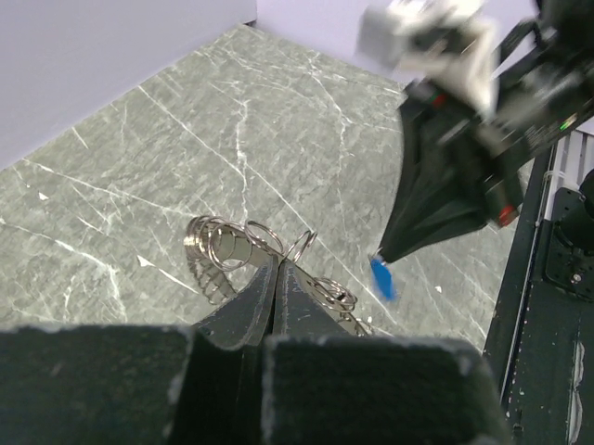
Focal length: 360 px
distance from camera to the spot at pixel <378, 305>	45.6 cm
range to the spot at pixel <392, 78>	76.8 cm
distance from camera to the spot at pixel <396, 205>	26.6 cm
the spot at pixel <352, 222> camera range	53.1 cm
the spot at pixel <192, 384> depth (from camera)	3.8 cm
